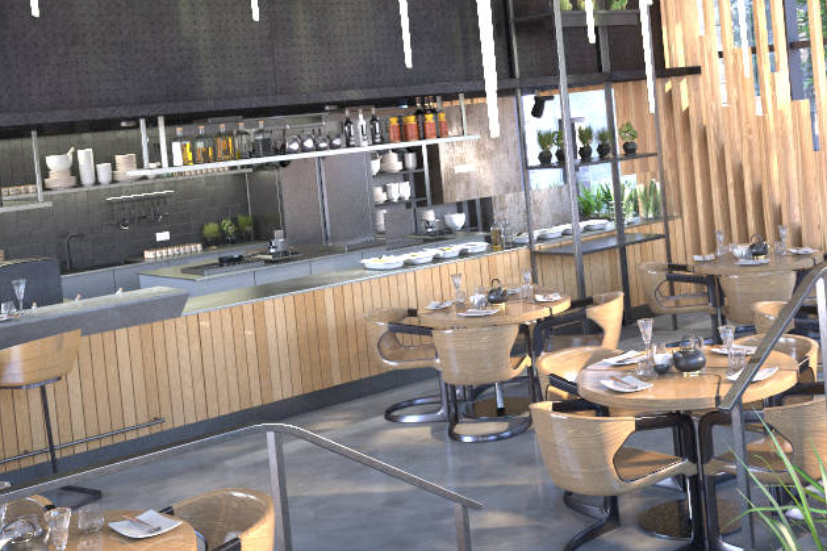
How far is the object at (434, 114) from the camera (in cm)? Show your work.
Endpoints: (436, 96), (437, 137)
Actual span ≈ 35.4 cm
Span in pixels = √((437 − 436)² + (137 − 96)²) = 41 px
Focal length ≈ 1170 px
Distance from the camera = focal length × actual span ÷ span in pixels = 1170 × 35.4 ÷ 41 = 1010.2 cm
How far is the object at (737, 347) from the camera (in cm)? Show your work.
Endpoints: (706, 349), (756, 349)
Actual span ≈ 26.3 cm
Span in pixels = 756 − 706 = 50 px
Distance from the camera = focal length × actual span ÷ span in pixels = 1170 × 26.3 ÷ 50 = 615.4 cm
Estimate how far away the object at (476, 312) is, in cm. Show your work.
Endpoints: (457, 313), (497, 312)
Actual span ≈ 27.3 cm
Span in pixels = √((497 − 457)² + (313 − 312)²) = 40 px
Distance from the camera = focal length × actual span ÷ span in pixels = 1170 × 27.3 ÷ 40 = 798.5 cm
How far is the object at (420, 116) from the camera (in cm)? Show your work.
Endpoints: (419, 98), (421, 140)
Actual span ≈ 36.3 cm
Span in pixels = √((421 − 419)² + (140 − 98)²) = 42 px
Distance from the camera = focal length × actual span ÷ span in pixels = 1170 × 36.3 ÷ 42 = 1011.2 cm
